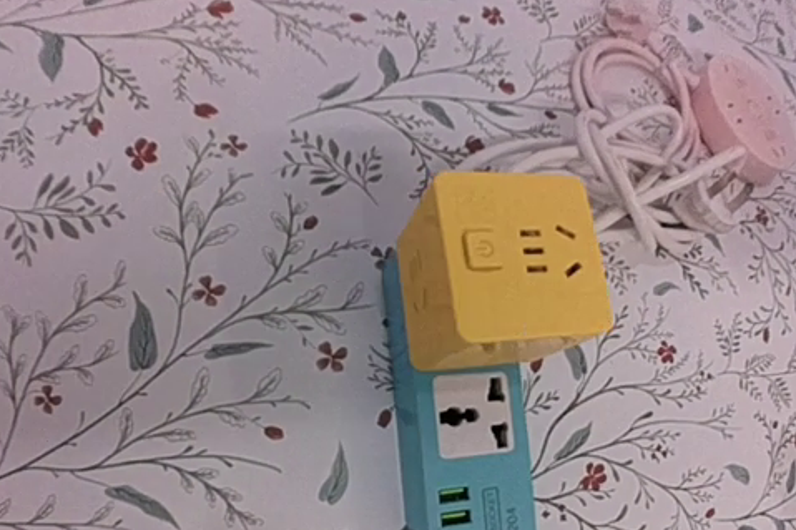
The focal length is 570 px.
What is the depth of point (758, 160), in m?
0.316
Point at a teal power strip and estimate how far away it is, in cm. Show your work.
Position in the image: (461, 419)
Endpoints: (400, 433), (524, 421)
Apparent size = sqrt((524 - 400)^2 + (433 - 421)^2) = 125 px
Real size: about 5.3 cm
Distance = focal length * real size / apparent size = 570 * 5.3 / 125 = 24.2 cm
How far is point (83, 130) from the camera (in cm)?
24.8
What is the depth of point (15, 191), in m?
0.235
